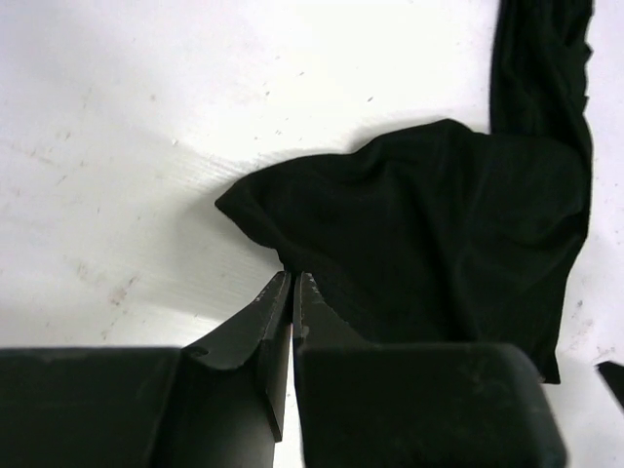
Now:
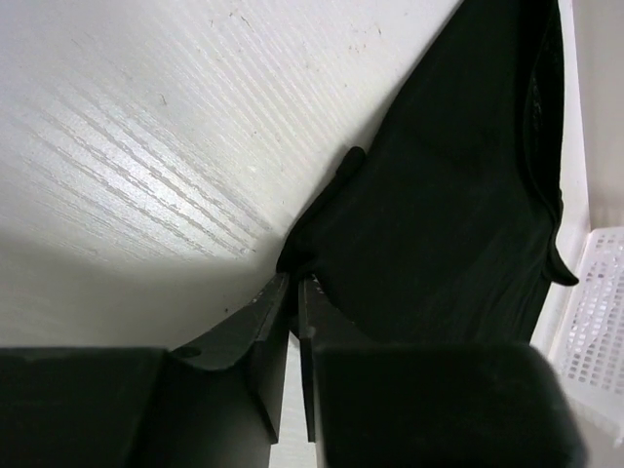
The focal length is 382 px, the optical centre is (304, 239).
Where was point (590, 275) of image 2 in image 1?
out of view
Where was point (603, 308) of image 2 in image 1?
out of view
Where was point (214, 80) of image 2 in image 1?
out of view
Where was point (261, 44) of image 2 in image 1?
out of view
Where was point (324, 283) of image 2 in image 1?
moved
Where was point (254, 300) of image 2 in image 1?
on the gripper
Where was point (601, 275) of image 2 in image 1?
out of view
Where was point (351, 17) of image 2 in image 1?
out of view
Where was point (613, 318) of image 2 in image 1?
out of view
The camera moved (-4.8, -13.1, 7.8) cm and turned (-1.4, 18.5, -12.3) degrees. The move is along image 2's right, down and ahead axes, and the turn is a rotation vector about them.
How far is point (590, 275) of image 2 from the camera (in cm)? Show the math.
Same point in image 1: out of view, so can't triangulate
Depth by eye ≈ 61.9 cm
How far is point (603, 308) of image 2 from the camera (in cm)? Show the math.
Same point in image 1: out of view, so can't triangulate
Depth by eye ≈ 58.3 cm
